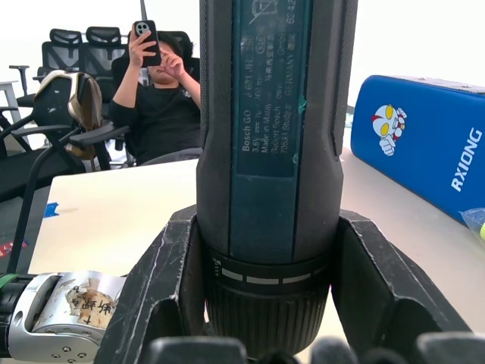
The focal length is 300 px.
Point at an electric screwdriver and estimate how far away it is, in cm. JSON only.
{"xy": [276, 56], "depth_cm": 6.0}
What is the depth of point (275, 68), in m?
0.060
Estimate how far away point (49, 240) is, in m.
0.394
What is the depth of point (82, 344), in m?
0.179
